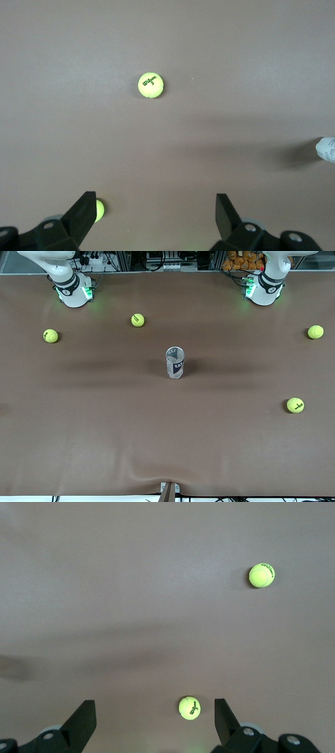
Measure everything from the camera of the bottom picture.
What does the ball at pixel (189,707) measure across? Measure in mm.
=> 68 mm.
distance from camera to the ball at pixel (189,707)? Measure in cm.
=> 61.1 cm.
